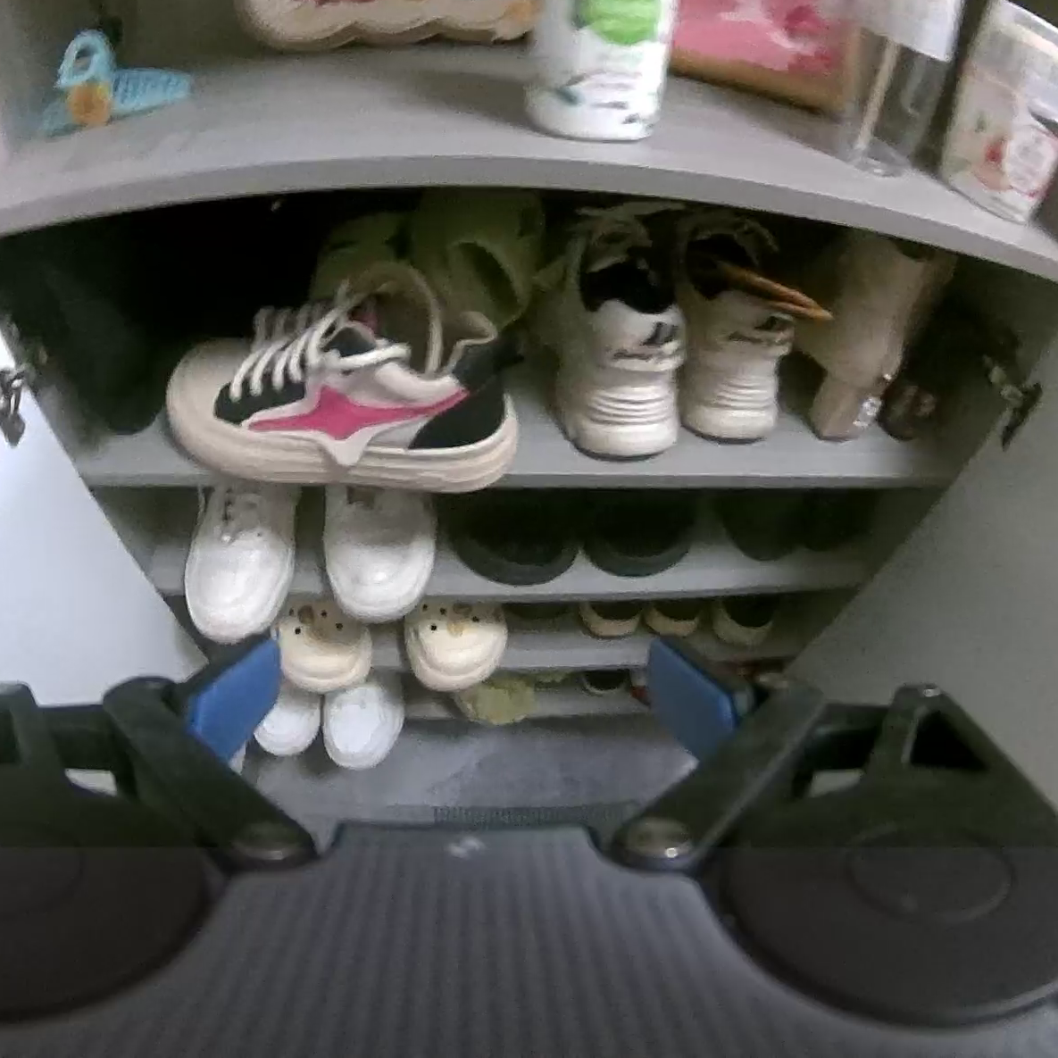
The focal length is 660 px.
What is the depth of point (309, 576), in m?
0.58
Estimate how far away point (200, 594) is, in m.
0.53
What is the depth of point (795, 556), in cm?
61.2
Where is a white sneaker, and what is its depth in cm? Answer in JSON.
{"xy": [377, 531], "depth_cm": 55.0}
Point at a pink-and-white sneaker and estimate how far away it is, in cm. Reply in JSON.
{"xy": [328, 395], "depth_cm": 38.8}
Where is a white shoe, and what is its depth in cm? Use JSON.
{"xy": [452, 640], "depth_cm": 67.0}
